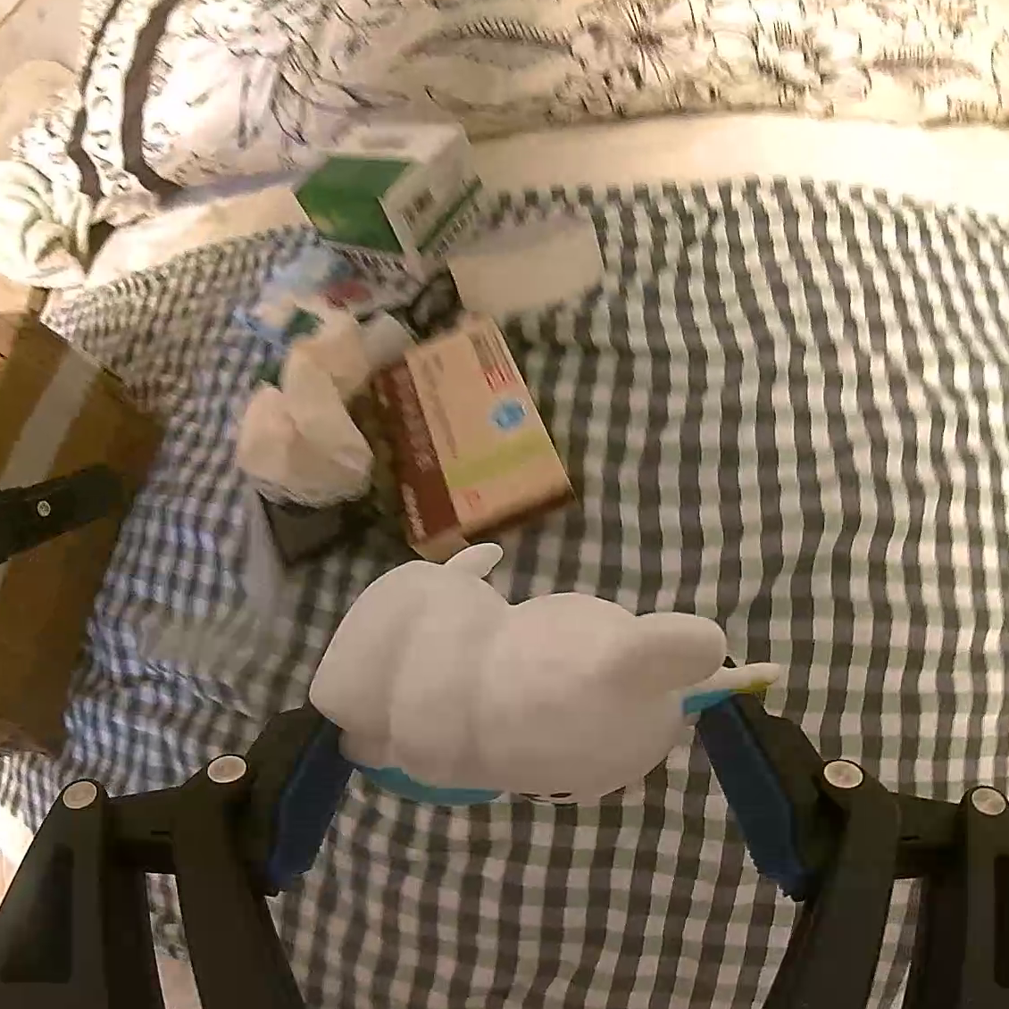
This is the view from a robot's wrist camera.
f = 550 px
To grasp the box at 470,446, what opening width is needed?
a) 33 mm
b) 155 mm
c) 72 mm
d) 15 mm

c

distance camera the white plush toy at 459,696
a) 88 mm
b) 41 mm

a

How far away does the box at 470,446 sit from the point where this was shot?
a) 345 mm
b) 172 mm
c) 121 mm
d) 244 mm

d

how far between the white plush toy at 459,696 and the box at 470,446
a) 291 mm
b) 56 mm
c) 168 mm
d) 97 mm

c

